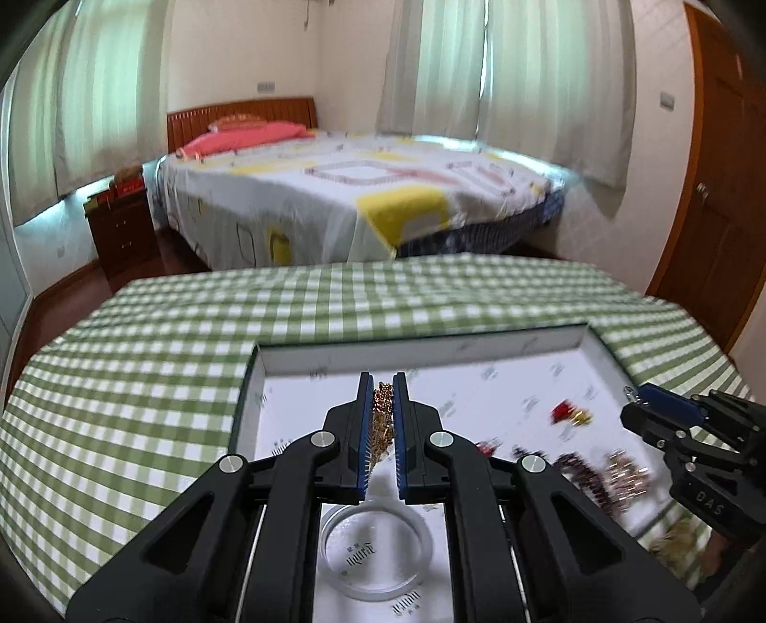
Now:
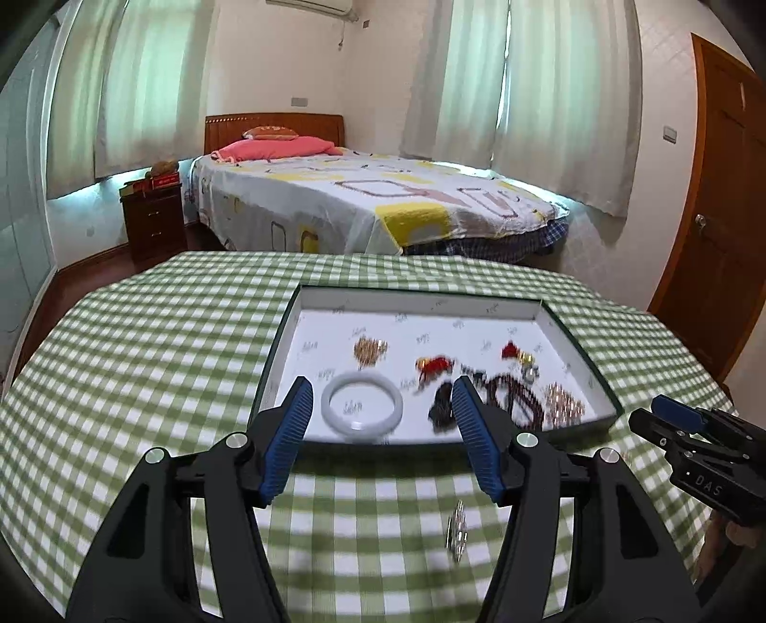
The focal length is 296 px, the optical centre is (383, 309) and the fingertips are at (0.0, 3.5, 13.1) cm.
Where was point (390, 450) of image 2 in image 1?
out of view
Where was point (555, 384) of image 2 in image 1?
[618, 452]
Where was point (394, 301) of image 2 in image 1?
[398, 353]
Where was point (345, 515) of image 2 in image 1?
out of view
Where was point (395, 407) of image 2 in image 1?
[422, 547]
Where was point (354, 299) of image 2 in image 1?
[340, 356]
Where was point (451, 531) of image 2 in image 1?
out of view
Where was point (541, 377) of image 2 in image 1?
[599, 440]
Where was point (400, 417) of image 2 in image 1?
[431, 560]
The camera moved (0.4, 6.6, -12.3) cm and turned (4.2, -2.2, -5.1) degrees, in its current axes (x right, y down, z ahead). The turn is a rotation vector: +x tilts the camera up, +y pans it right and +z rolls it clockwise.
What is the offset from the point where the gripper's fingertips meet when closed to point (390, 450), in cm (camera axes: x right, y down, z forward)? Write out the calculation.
Same point in image 1: out of view, so can't triangulate
Estimated depth: about 18.4 cm
Right of the camera: about 0.4 cm
Down from the camera: about 9.5 cm
Offset = (right, down, depth) - fingertips = (0.4, 9.5, 18.4) - (0.0, 3.5, 13.1) = (0.4, 6.0, 5.3) cm
Is that point where the fingertips would close? no
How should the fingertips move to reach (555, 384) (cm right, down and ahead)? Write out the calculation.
Same point in image 1: (618, 452)
Lens distortion: too large to triangulate
Estimated depth: about 27.3 cm
Right of the camera: about 18.5 cm
Down from the camera: about 8.1 cm
Offset = (right, down, depth) - fingertips = (18.5, 8.1, 27.3) - (0.0, 3.5, 13.1) = (18.5, 4.6, 14.2) cm
Is that point where the fingertips would close? no
